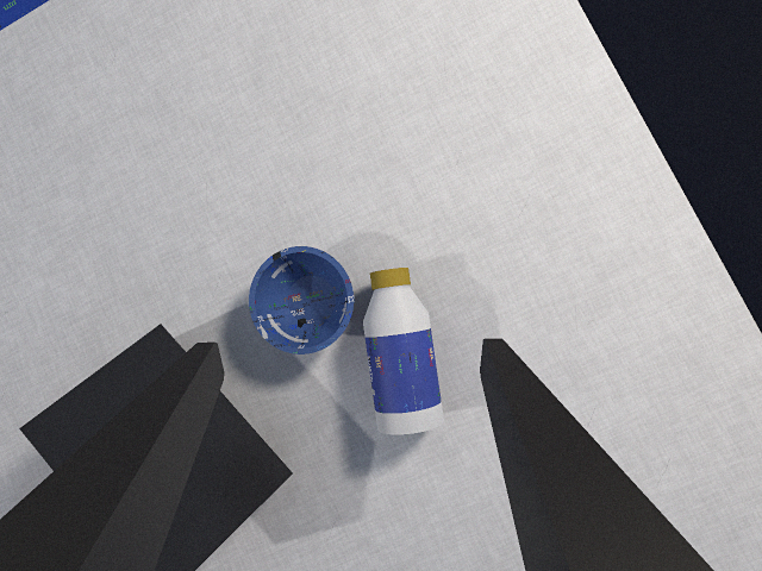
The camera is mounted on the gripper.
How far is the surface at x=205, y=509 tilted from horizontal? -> 26 degrees.
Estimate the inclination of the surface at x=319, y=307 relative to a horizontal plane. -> 0 degrees.
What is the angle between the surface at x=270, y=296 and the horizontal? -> 59 degrees.
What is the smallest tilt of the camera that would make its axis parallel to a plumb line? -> 8 degrees.
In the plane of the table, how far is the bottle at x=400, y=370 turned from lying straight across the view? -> 82 degrees.
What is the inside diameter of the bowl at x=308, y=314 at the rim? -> 7 cm.
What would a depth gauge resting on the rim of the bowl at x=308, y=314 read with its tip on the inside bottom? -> 3 cm.
